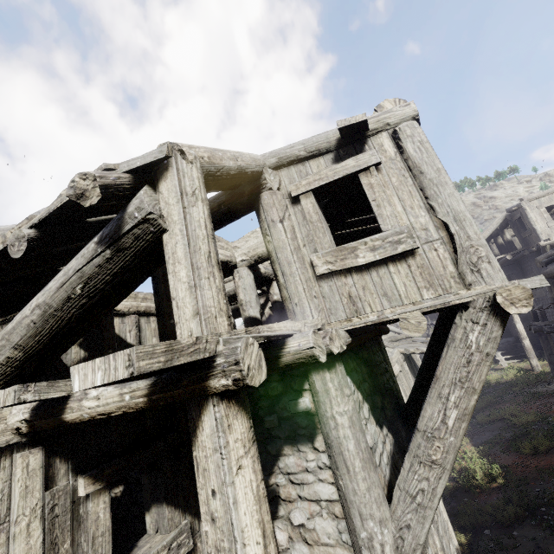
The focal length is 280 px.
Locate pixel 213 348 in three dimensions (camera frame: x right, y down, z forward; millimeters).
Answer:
(-385, 433, 1678)

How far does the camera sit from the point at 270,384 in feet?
13.1

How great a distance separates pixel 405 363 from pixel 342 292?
14604 mm

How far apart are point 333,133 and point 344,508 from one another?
16.3ft

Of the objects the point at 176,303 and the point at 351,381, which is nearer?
the point at 176,303

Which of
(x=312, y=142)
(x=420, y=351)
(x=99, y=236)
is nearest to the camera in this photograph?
(x=99, y=236)

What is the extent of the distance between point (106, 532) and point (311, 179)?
5027 mm

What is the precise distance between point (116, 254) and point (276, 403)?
2.89 meters

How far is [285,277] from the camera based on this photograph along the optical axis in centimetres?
400

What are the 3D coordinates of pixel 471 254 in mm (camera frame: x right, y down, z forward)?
(2223, -262, 3168)

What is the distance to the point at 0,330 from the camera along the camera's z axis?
6.38 metres

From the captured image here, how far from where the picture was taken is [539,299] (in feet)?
62.5

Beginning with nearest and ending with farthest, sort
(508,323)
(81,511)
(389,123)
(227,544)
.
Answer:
(227,544)
(81,511)
(389,123)
(508,323)

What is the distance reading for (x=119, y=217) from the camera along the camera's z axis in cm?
225

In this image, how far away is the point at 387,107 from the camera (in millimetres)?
4074

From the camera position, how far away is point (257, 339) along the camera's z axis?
2088mm

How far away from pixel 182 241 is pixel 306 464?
3.28 m

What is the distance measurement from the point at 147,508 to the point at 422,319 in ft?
14.6

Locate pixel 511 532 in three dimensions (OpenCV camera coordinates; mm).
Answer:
(5802, 6338, 6863)

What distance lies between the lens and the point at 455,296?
10.4 ft

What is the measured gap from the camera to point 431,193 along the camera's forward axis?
3455 mm

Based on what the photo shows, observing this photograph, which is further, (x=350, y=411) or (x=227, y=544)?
(x=350, y=411)

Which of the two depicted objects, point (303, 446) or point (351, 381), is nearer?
point (303, 446)
